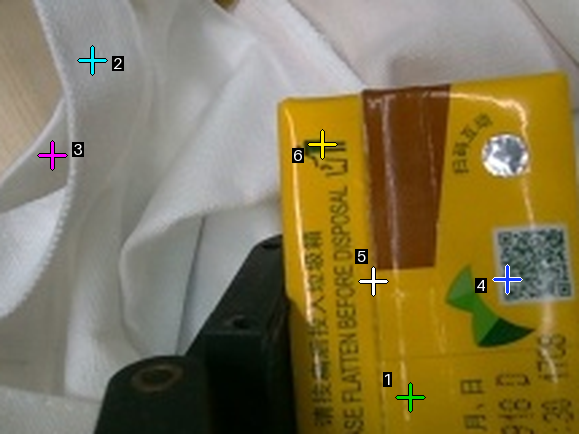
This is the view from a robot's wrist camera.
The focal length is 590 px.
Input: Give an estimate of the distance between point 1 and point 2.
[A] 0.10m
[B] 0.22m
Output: A
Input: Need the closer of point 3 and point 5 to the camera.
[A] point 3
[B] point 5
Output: B
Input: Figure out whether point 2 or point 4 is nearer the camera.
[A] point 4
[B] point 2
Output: A
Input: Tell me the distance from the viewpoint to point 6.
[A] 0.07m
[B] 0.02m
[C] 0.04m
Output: A
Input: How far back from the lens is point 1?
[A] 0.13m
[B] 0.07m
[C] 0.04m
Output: B
